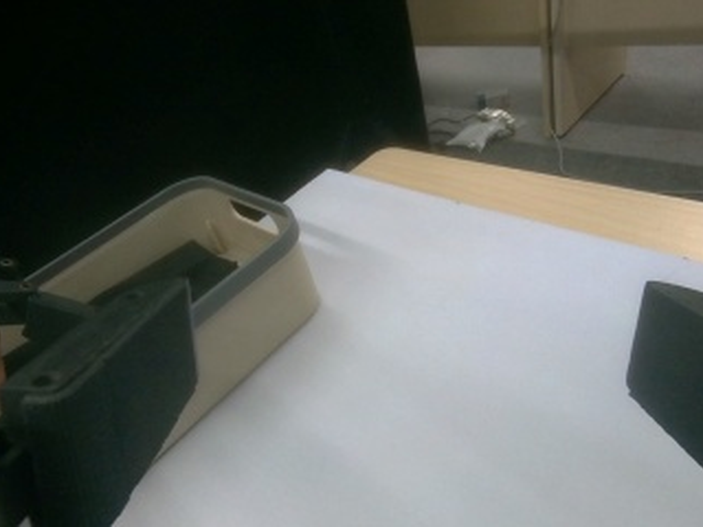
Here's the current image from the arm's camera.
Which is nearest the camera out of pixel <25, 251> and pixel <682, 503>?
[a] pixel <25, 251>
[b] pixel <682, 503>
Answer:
[b] pixel <682, 503>
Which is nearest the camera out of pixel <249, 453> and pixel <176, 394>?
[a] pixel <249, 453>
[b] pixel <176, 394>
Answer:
[b] pixel <176, 394>
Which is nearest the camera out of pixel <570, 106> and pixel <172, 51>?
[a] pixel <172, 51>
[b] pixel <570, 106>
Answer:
[a] pixel <172, 51>
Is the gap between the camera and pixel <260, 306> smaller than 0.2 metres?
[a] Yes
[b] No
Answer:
[b] No
